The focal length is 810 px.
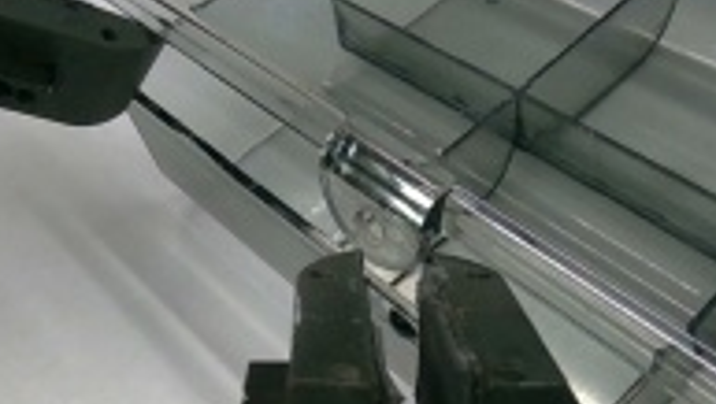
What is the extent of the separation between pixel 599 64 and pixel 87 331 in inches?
5.35

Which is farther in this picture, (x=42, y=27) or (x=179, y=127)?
(x=179, y=127)

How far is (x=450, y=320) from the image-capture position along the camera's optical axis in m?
0.081

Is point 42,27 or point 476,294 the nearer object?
point 476,294

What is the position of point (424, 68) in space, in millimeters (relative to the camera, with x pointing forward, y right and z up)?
(198, 16, 32)

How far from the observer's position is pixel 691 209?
155 millimetres

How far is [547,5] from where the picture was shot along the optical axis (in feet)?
0.757

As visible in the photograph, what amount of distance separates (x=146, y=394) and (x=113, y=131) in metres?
0.088

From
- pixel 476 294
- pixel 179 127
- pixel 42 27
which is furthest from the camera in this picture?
pixel 179 127

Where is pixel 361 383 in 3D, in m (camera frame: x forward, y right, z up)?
(0.070, 0.000, -0.016)

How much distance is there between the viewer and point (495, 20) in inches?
9.05

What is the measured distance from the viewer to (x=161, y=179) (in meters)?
0.215

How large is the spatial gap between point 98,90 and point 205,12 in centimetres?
4.2

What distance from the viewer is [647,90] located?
0.203 metres

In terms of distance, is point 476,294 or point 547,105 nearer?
point 476,294

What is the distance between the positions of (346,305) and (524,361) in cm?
2.1

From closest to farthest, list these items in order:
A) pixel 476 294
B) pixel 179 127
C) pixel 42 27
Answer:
pixel 476 294, pixel 42 27, pixel 179 127

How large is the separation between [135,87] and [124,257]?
2.57 inches

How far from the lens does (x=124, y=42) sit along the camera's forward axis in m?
0.139

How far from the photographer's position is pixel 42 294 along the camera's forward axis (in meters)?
0.196

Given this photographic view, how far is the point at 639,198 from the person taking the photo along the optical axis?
0.166 meters

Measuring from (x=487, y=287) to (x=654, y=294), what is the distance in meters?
0.087

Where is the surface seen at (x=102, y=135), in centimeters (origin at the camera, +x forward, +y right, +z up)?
(23.0, -7.3, 1.9)
